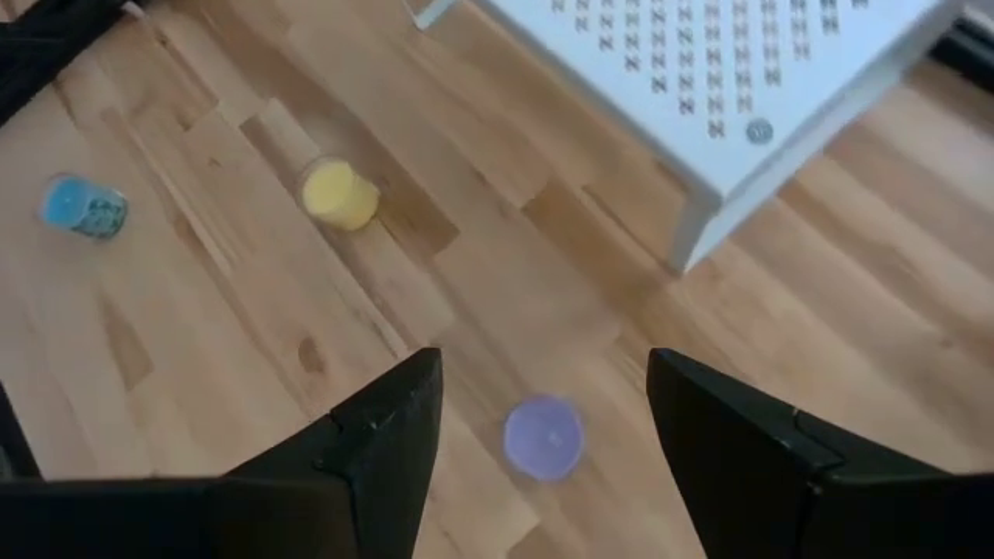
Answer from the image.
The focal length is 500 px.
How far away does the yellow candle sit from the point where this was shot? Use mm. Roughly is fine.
374
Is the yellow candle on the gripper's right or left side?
left
